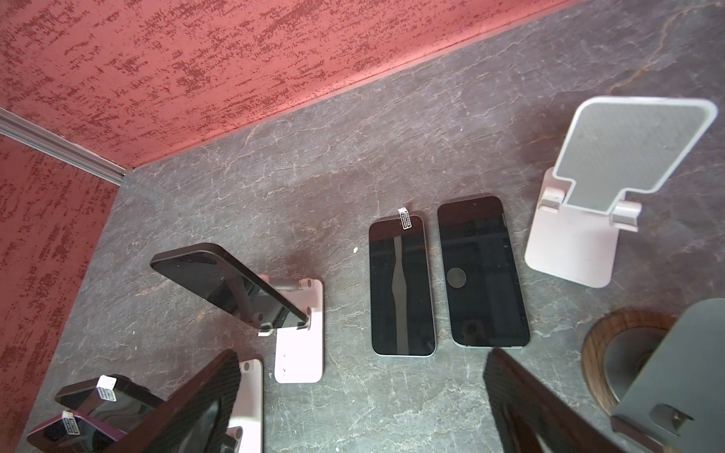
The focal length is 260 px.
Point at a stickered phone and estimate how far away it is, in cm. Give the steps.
Position in the image: (403, 285)
Endpoints: (370, 289), (429, 284)
Span in pixels = sqrt((429 - 370)^2 + (289 - 284)^2) = 59 px
Real span ≈ 6.8 cm
Depth = focal length * real span / span in pixels = 260 * 6.8 / 59 = 30.0 cm
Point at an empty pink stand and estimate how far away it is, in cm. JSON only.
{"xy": [569, 242], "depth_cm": 24.6}
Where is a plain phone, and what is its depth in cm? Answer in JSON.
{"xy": [482, 274], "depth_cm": 26.4}
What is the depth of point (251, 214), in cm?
43.6
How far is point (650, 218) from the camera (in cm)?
23.5
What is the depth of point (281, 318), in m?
0.274
